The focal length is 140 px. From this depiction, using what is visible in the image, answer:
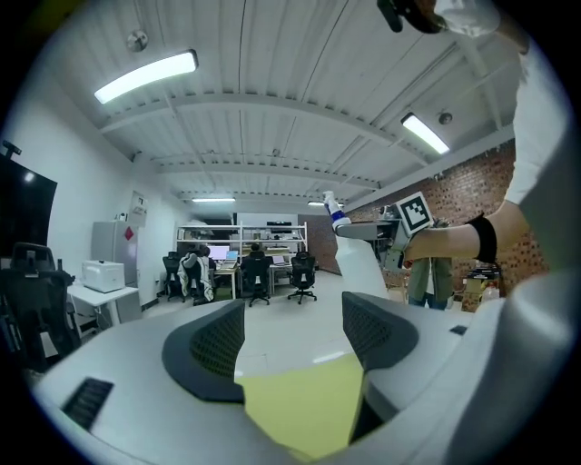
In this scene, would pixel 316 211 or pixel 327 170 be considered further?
pixel 316 211

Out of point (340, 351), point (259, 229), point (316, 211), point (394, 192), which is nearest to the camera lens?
point (340, 351)

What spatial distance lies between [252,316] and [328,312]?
4.441 feet

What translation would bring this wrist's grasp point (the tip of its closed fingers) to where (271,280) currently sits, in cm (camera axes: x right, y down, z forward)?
(-54.6, 126.3, 336.4)

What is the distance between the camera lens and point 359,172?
121.70 inches

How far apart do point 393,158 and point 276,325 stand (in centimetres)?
396.2

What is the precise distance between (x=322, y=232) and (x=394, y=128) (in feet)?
17.053

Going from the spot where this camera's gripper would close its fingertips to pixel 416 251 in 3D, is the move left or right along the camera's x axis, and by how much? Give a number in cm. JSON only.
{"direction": "right", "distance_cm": 23.6}

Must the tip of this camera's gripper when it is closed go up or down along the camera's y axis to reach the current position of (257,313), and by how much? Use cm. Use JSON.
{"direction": "down", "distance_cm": 148.1}

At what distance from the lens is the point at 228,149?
7.030 feet

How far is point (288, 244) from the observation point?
453.9 centimetres

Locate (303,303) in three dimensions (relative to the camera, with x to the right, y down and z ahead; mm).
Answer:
(240, 1575, 2730)

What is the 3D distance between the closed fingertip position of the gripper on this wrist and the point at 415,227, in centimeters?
23.8

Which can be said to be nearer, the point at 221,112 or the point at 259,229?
the point at 221,112

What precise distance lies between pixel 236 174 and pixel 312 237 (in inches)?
206.69

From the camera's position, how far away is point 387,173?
305.0cm

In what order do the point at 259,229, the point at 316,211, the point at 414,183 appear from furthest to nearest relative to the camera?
the point at 316,211
the point at 259,229
the point at 414,183

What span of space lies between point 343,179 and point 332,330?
3.245 m

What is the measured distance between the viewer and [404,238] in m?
0.210

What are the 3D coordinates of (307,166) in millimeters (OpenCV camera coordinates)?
(331, -1414, 2895)

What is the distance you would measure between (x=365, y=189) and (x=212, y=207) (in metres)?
5.234

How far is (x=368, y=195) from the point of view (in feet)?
13.233

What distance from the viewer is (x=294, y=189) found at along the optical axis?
4058 millimetres

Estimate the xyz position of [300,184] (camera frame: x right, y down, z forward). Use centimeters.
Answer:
(21.6, -128.5, 378.7)

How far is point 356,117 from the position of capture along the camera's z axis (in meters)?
1.559

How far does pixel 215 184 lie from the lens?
3.369m
